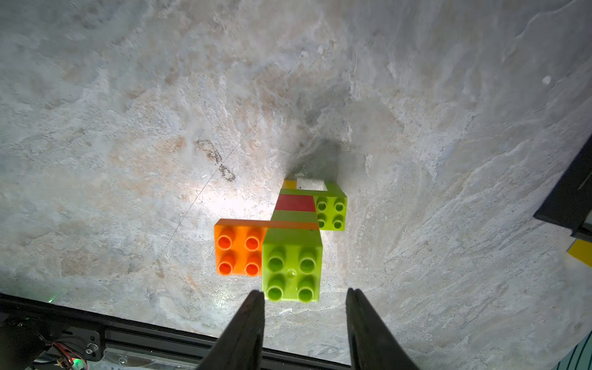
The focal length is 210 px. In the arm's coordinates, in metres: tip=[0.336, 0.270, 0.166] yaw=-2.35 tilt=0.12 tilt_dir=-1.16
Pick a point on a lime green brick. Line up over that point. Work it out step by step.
Lime green brick: pixel (293, 247)
Going straight down, the gripper lands at: (300, 258)
Error right in the image: about -0.004 m
Error up in the image: about 0.006 m
Image right, in the arm's axes = (cos(yaw), sin(yaw)) = (cos(-2.35), sin(-2.35)) = (-0.703, -0.711)
Image up, in the arm's axes = (-sin(yaw), cos(yaw)) = (0.711, -0.703)
Move = error right * image right + error up * image up = -0.004 * (-0.703, -0.711) + 0.006 * (0.711, -0.703) = (0.007, -0.001) m
Target = tip + move = (0.336, 0.270) + (0.007, -0.001) = (0.343, 0.269) m
Distance to move = sqrt(0.007^2 + (-0.001)^2) = 0.007 m
Lined up before the move (within 0.02 m)? 0.007 < 0.02, so yes
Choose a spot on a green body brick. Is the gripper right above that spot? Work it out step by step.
Green body brick: pixel (330, 199)
Going straight down, the gripper lands at: (300, 258)
Error right in the image: about 0.032 m
Error up in the image: about -0.004 m
Image right, in the arm's axes = (cos(yaw), sin(yaw)) = (cos(-2.35), sin(-2.35)) = (-0.703, -0.711)
Image up, in the arm's axes = (-sin(yaw), cos(yaw)) = (0.711, -0.703)
Move = error right * image right + error up * image up = 0.032 * (-0.703, -0.711) + (-0.004) * (0.711, -0.703) = (-0.025, -0.020) m
Target = tip + move = (0.336, 0.270) + (-0.025, -0.020) = (0.311, 0.250) m
Distance to move = sqrt((-0.025)^2 + (-0.020)^2) = 0.032 m
Lined up (within 0.02 m)? 0.032 >= 0.02, so no
